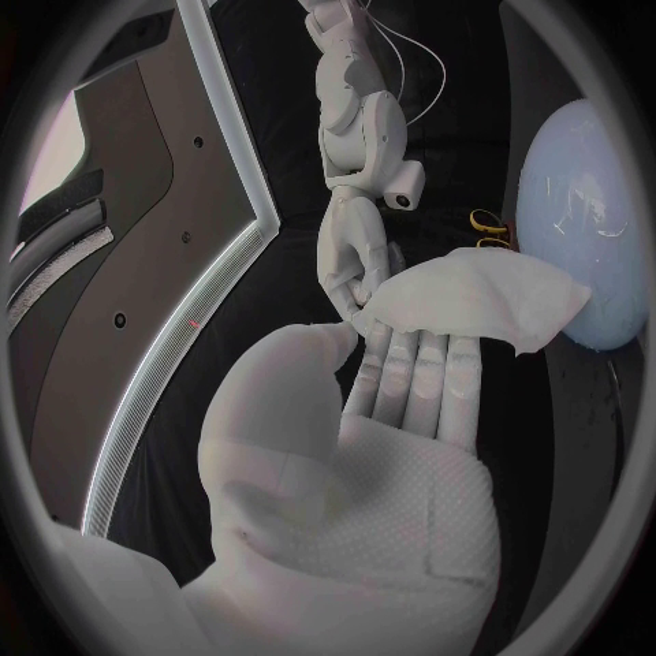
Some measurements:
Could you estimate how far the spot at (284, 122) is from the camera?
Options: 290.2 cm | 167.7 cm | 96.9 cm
96.9 cm
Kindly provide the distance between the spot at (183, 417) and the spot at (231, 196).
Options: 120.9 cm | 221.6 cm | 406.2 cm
120.9 cm
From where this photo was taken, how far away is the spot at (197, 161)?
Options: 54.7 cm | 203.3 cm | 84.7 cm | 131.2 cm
84.7 cm
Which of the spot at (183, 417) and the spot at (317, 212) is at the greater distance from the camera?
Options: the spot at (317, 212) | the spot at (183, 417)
the spot at (317, 212)
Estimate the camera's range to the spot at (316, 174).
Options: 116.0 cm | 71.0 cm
116.0 cm
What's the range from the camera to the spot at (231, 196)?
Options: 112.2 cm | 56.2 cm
112.2 cm
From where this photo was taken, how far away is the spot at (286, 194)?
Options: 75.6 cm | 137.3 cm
137.3 cm
